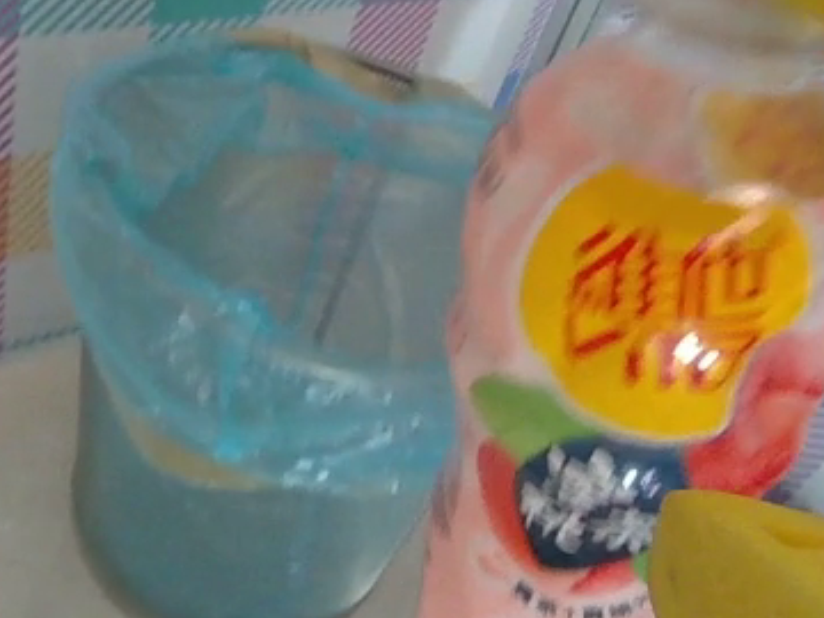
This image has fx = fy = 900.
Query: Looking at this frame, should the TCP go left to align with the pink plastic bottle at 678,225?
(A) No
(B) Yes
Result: (A) No
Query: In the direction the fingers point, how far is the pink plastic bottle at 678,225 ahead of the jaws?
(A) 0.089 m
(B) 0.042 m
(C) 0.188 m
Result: (B) 0.042 m
